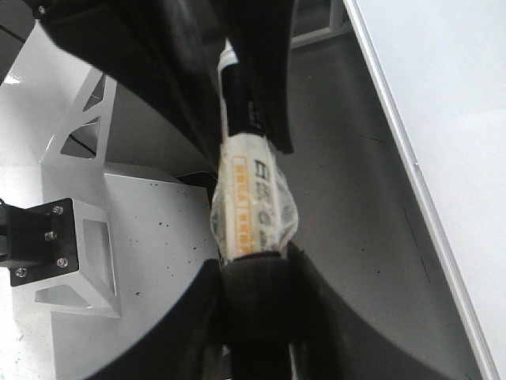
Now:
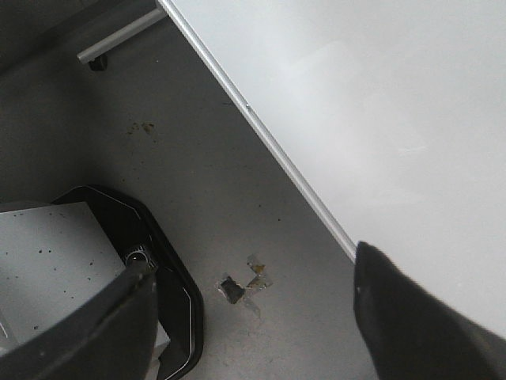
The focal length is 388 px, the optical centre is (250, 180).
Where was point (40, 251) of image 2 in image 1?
[160, 223]
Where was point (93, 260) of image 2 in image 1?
[197, 246]
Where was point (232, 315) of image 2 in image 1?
hidden
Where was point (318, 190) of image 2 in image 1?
[468, 282]
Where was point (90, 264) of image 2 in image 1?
[193, 249]
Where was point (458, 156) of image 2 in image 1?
out of view
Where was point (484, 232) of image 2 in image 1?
out of view
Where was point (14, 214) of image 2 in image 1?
[151, 182]
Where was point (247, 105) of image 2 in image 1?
[415, 163]
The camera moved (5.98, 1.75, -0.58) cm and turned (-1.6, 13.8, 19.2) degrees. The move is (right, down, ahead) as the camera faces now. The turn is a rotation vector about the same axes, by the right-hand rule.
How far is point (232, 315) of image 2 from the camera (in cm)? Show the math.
In image 1: hidden, so can't triangulate
Depth by eye: about 104.3 cm
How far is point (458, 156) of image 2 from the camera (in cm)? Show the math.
In image 1: out of view, so can't triangulate
Depth by eye: about 30.9 cm
